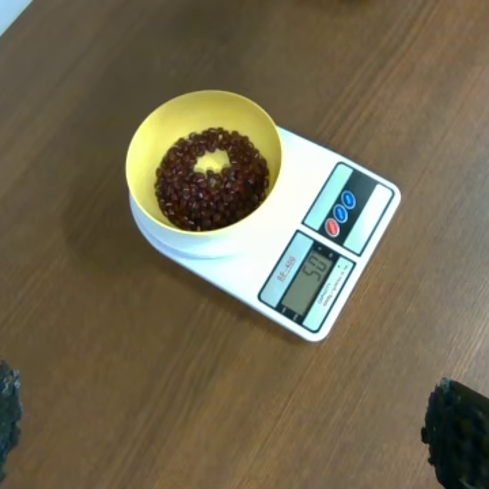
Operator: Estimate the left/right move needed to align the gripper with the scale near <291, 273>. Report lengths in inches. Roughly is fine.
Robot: Around 2 in to the right.
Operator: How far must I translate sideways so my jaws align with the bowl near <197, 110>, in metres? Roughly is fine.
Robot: It comes to 0.03 m to the left.
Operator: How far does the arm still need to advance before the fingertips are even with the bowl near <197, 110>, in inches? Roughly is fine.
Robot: 12 in ahead.
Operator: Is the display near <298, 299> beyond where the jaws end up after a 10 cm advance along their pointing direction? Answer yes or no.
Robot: Yes
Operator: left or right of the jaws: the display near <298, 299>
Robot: Should be right.
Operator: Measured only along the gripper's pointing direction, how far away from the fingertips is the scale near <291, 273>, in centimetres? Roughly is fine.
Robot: Approx. 24 cm.
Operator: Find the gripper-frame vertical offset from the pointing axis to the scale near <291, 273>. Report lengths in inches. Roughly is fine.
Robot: The up/down offset of the scale near <291, 273> from the tool axis, in the gripper frame, is 4 in down.
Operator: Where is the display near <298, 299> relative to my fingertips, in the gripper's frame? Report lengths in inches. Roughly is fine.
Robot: Move the gripper 2 in to the right, 5 in down and 9 in forward.
